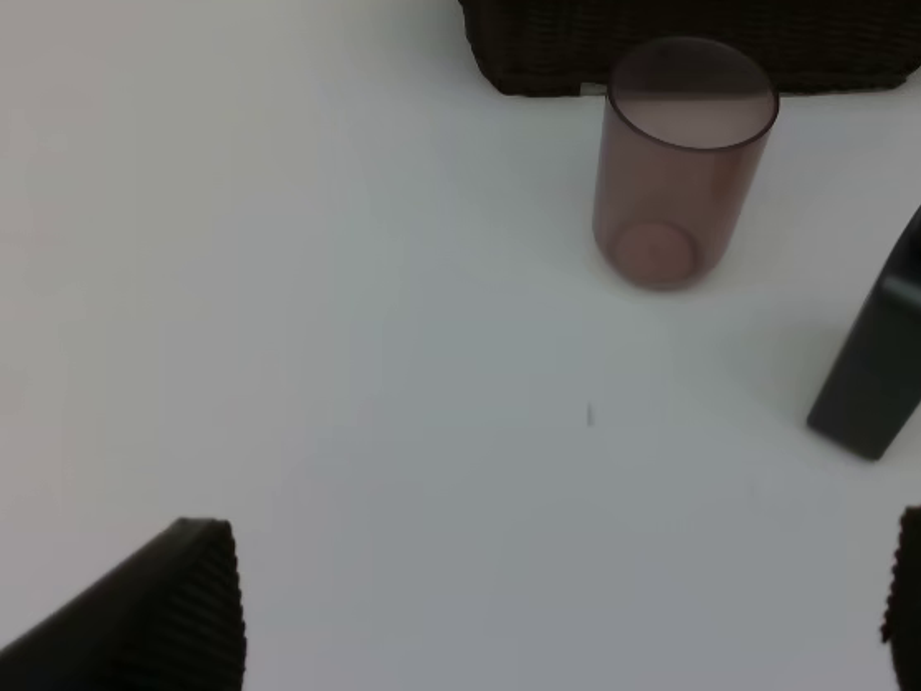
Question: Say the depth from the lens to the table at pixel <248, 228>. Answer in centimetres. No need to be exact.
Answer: 47cm.

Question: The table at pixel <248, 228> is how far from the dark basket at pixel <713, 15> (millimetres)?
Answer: approx 239mm

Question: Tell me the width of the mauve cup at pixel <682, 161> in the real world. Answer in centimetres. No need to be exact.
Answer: 6cm, roughly.

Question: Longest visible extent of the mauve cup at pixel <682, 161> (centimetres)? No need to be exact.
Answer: That's around 11cm.

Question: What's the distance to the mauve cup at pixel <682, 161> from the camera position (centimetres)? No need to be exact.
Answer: Roughly 38cm from the viewpoint.

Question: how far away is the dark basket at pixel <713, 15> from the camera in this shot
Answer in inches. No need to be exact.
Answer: Estimated at 19in.

